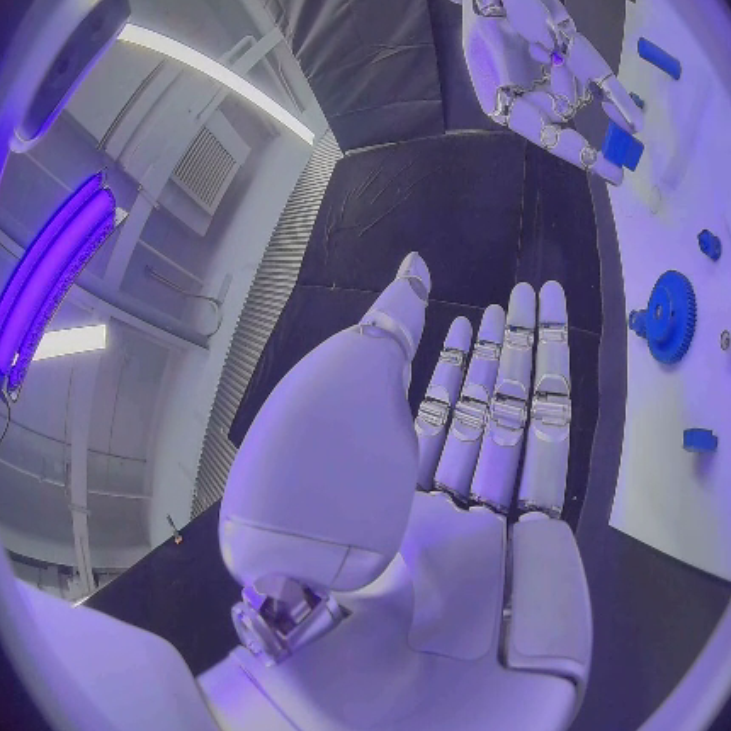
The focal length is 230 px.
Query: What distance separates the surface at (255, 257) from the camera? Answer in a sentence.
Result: Seen from the camera, the surface at (255, 257) lies at a depth of 5 feet.
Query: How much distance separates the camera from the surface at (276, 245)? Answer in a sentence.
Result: Relative to the camera, the surface at (276, 245) sits at a depth of 5 feet.
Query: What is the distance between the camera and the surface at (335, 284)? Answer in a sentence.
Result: Seen from the camera, the surface at (335, 284) lies at a depth of 3 feet.
